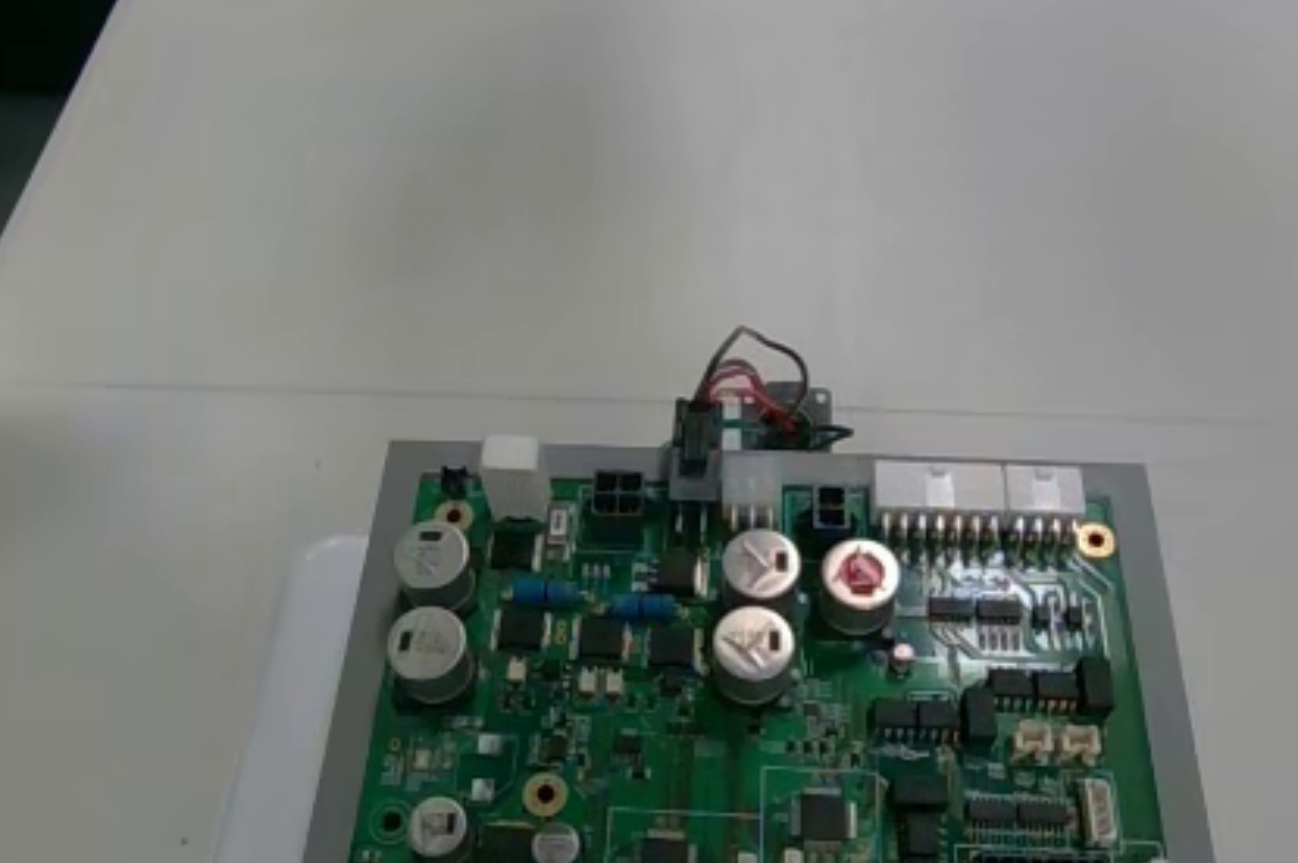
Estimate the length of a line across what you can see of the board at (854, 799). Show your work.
Physical size ≈ 17.0 cm
Edges: (364, 774), (1160, 816)
Apparent size = √((1160 − 364)² + (816 − 774)²) = 797 px
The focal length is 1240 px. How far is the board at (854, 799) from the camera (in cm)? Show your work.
Distance = focal length × physical size ÷ apparent size = 1240 × 17.0 ÷ 797 = 26.4 cm
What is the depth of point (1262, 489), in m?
0.469
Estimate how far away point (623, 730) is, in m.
0.273
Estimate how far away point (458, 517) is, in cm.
30.2
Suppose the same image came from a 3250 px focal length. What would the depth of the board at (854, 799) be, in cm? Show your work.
Distance = focal length × physical size ÷ apparent size = 3250 × 17.0 ÷ 797 = 69.3 cm
